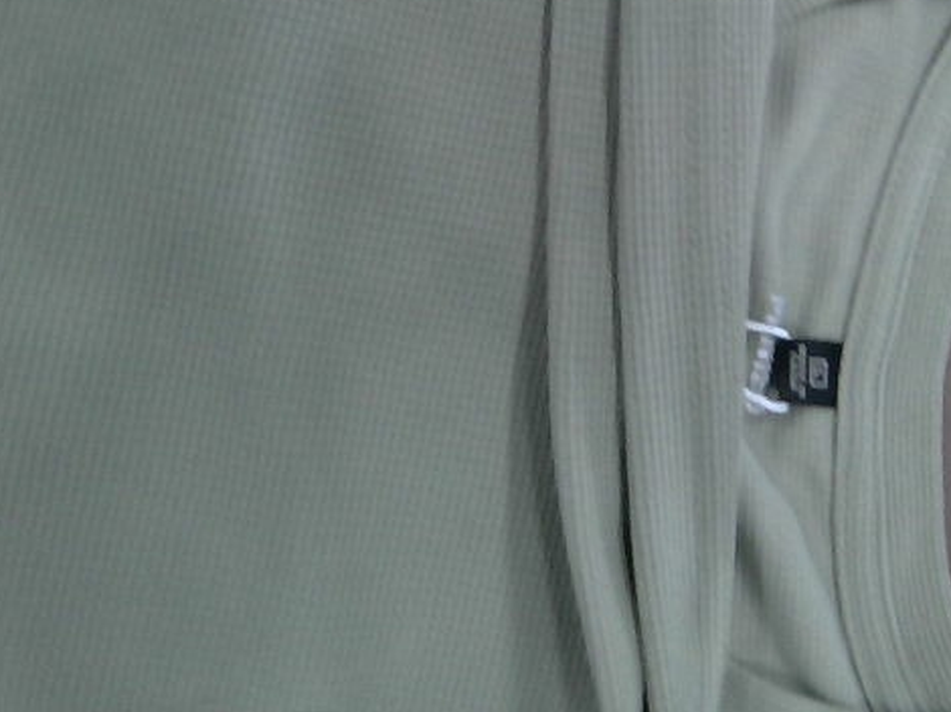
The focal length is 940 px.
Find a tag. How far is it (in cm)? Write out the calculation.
Position in the image: (806, 365)
Opposite edges: (771, 369), (836, 374)
Span in the image = sqrt((836 - 771)**2 + (374 - 369)**2) = 65 px
Actual span ~ 1.5 cm
Depth = focal length * actual span / span in the image = 940 * 1.5 / 65 = 21.7 cm
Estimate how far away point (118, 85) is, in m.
0.177
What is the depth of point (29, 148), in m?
0.175
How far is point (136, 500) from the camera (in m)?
0.175
